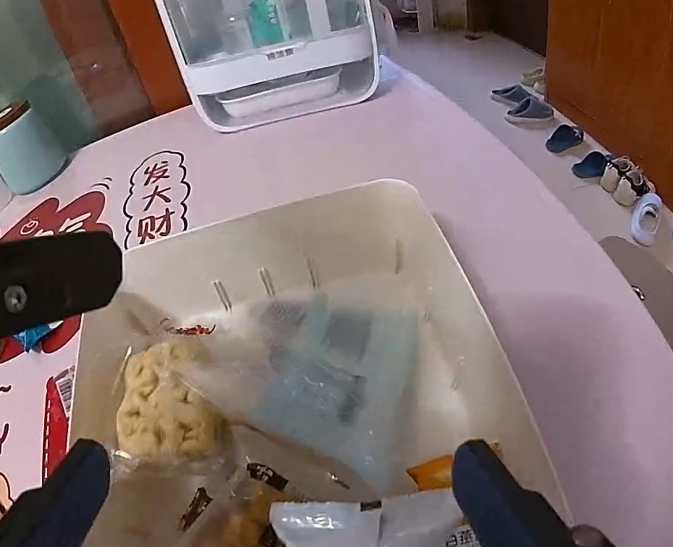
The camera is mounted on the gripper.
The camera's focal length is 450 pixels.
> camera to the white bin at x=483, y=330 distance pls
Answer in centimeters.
22.7 centimeters
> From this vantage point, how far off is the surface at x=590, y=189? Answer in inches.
59.9 inches
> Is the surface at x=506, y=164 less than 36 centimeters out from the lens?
no
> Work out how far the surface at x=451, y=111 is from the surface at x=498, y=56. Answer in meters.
2.411 meters
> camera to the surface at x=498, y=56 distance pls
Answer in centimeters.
244.4 centimeters
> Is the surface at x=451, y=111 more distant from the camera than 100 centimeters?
no
